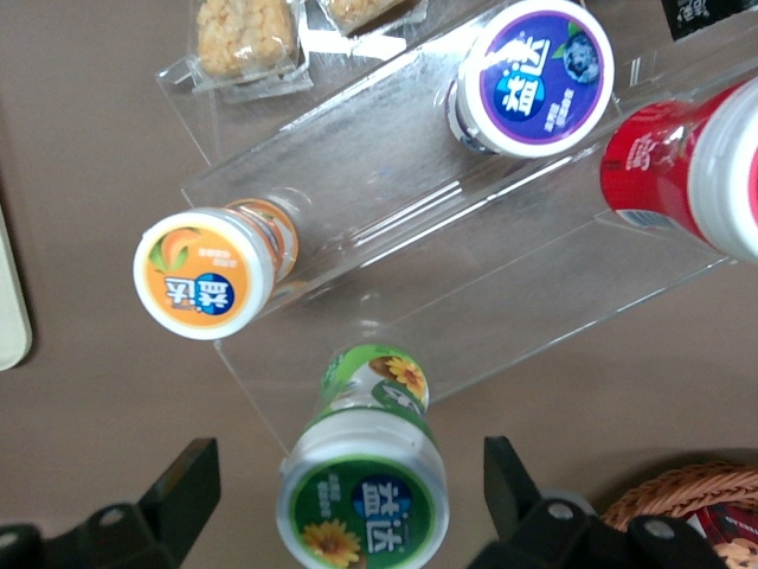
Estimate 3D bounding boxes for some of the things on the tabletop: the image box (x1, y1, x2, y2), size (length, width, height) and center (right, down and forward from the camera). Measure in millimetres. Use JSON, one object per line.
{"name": "white plastic object", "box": [133, 200, 297, 340], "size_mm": [52, 52, 172], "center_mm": [-69, -23, 269]}

